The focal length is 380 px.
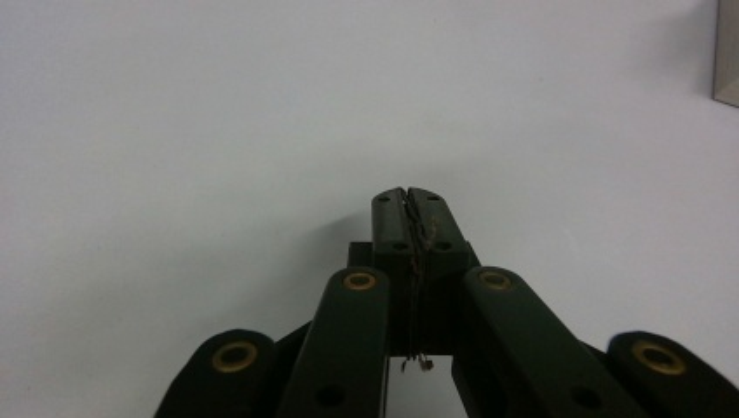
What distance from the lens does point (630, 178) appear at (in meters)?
0.141

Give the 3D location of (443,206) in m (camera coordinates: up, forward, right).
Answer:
(0.001, 0.096, 0.019)

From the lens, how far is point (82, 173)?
135mm

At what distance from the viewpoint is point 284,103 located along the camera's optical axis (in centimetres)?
15.2

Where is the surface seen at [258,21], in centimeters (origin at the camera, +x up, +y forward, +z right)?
(8.6, 17.2, -5.1)

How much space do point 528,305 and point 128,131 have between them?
150mm

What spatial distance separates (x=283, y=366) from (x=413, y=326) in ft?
0.098

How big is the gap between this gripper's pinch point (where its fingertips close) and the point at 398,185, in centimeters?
2.8

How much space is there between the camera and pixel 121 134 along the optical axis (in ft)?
0.468

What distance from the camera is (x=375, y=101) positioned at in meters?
0.154

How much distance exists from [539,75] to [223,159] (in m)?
0.135

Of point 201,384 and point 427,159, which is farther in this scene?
point 427,159

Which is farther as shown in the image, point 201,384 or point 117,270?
point 117,270

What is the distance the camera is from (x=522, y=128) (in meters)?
0.150

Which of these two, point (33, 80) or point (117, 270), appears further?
point (33, 80)

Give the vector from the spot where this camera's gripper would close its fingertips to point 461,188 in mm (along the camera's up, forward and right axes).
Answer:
(15, 24, 23)

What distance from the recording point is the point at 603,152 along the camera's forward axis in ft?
0.478

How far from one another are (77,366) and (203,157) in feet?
0.246

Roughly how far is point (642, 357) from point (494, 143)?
0.333 ft

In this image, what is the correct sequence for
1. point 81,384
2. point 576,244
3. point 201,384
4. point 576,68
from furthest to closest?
point 576,68, point 576,244, point 81,384, point 201,384

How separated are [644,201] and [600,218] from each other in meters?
0.019

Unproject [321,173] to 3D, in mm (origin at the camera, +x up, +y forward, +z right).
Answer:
(13, 138, -18)

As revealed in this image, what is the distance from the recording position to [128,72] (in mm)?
157

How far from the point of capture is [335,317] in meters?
0.063

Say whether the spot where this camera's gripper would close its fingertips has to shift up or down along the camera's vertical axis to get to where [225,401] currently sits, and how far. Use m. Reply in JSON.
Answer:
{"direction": "down", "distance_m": 0.018}

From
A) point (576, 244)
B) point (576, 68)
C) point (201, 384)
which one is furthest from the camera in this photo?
point (576, 68)

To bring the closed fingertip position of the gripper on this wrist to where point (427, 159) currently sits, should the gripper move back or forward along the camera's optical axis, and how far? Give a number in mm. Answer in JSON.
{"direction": "forward", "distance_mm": 29}
